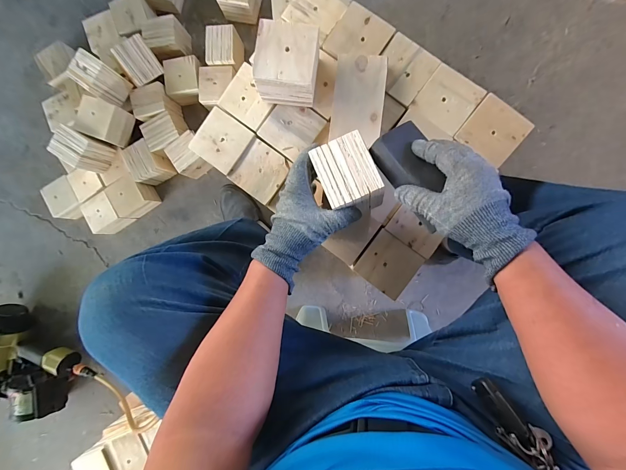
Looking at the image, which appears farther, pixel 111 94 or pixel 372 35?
pixel 111 94

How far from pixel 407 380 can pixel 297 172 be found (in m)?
0.291

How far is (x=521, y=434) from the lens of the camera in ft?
0.991

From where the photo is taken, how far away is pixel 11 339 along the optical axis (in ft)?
2.858

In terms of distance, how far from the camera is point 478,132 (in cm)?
47.9

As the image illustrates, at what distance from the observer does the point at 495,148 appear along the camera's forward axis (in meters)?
0.478

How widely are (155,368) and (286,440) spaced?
0.173 m

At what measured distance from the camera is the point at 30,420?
0.837 metres

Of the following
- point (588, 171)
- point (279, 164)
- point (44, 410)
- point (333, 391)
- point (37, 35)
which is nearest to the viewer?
point (333, 391)

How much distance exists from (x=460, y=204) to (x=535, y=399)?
0.230m

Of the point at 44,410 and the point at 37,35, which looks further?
the point at 37,35

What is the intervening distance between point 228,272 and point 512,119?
0.530 metres

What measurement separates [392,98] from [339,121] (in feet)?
0.330

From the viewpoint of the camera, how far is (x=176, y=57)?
31.90 inches

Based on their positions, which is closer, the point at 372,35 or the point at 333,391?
the point at 333,391

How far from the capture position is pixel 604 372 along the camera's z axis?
250mm

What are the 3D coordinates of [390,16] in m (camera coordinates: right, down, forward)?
(0.211, -0.596, 0.787)

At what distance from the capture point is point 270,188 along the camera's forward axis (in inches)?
20.15

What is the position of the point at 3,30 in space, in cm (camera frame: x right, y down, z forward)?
(-107.4, -70.8, 99.9)

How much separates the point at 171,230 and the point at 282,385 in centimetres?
66.0

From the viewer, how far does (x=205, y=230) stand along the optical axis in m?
0.588

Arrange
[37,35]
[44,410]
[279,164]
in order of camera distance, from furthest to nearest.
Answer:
1. [37,35]
2. [44,410]
3. [279,164]

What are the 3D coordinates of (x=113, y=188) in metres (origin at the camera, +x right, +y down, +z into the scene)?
(-0.565, -0.132, 0.816)
